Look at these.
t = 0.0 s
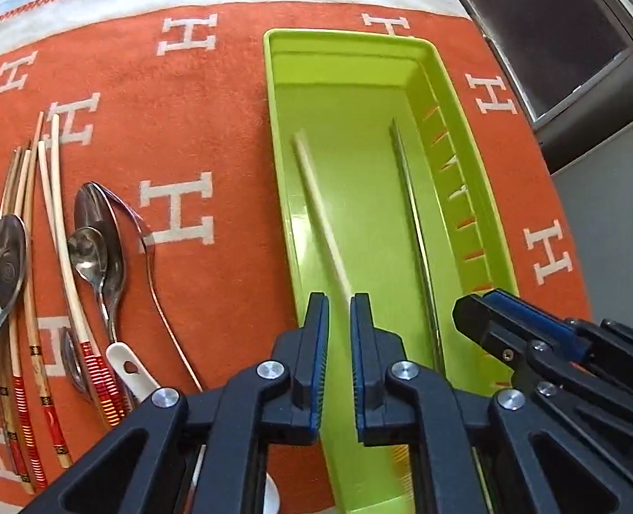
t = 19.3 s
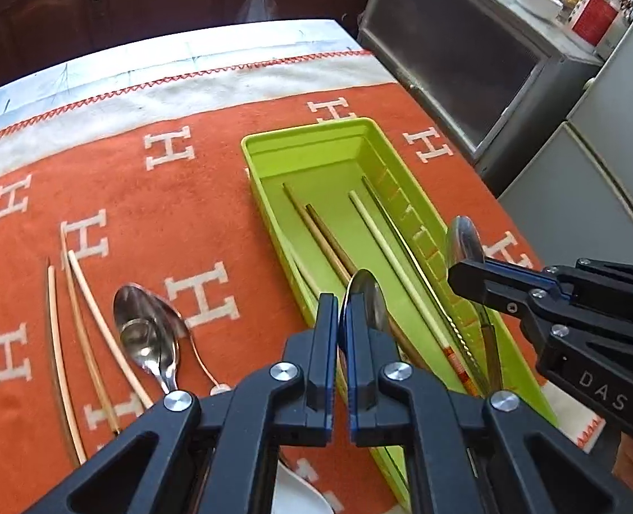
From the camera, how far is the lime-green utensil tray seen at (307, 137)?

approx. 27.2 cm

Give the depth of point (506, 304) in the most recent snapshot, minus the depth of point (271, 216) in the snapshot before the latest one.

-6.5 cm

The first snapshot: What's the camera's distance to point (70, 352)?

approx. 15.7 cm

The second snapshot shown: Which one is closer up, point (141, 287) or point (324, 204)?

point (141, 287)

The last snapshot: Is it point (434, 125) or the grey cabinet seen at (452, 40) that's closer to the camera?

point (434, 125)

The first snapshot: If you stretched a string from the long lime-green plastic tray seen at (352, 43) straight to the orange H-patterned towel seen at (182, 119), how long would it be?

approx. 12.3 cm

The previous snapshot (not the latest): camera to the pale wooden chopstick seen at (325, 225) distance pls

approx. 20.0 cm

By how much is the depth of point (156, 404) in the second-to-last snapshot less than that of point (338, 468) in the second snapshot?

12.7 cm

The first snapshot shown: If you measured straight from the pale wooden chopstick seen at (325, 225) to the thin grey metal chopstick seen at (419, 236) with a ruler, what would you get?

approx. 6.0 cm

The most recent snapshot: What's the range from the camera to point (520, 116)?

approx. 56.2 cm

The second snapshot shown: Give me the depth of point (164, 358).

approx. 20.4 cm

